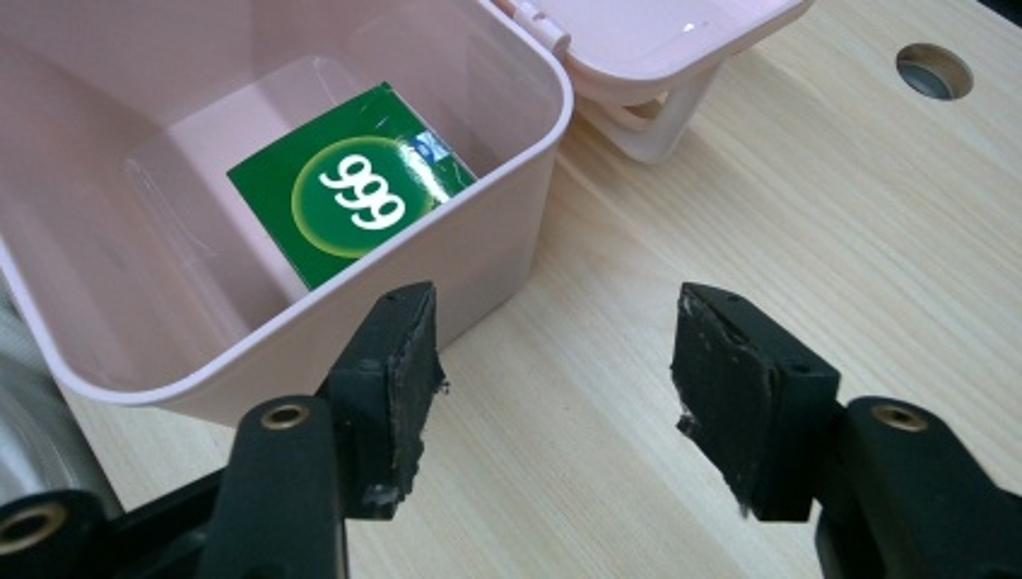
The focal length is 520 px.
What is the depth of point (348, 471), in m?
0.07
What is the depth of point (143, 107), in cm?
27.8
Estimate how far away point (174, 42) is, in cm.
26.4
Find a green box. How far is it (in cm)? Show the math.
Position in the image: (360, 172)
Opposite edges: (270, 230), (424, 127)
Size in the image = sqrt((424 - 270)**2 + (230 - 127)**2) = 185 px
True size ~ 7.1 cm
Depth = focal length * true size / size in the image = 520 * 7.1 / 185 = 20.0 cm
